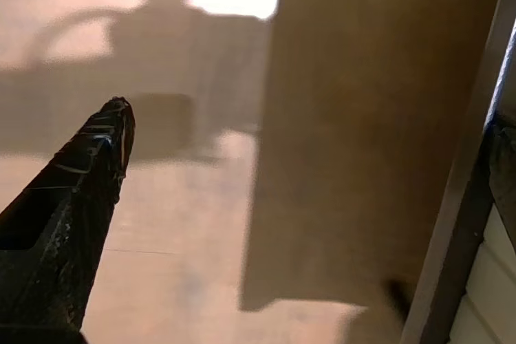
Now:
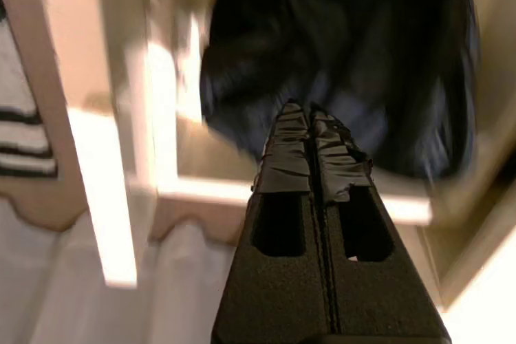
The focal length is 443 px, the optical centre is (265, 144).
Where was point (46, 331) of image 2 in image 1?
out of view
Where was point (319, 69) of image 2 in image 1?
out of view
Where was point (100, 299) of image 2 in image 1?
out of view
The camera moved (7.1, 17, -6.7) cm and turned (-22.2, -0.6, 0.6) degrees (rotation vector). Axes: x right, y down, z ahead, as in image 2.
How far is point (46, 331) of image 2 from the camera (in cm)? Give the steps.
In image 1: out of view, so can't triangulate
Estimated depth ≈ 61.8 cm
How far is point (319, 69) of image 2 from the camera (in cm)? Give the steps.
In image 1: out of view, so can't triangulate
Estimated depth ≈ 21.9 cm
